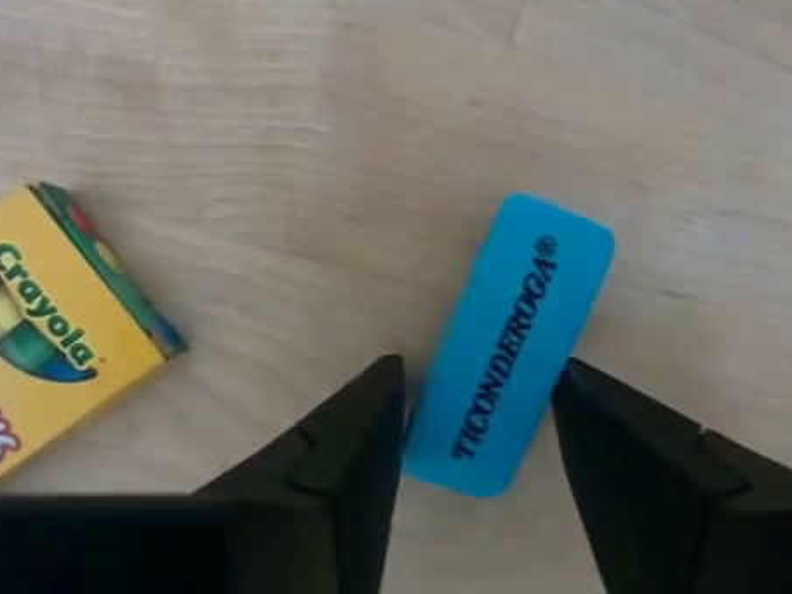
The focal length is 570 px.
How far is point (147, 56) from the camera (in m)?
0.09
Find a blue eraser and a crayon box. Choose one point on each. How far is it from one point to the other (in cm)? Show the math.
Blue eraser: pixel (542, 265), depth ≈ 9.1 cm
Crayon box: pixel (14, 331), depth ≈ 8.9 cm
Offset across the image ≈ 8.5 cm
Depth offset = 9.1 − 8.9 = 0.2 cm
Distance = √(offset across the image² + depth offset²) = √(8.5² + 0.2²) = 8.5 cm
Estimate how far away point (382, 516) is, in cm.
8.4
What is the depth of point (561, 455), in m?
0.10
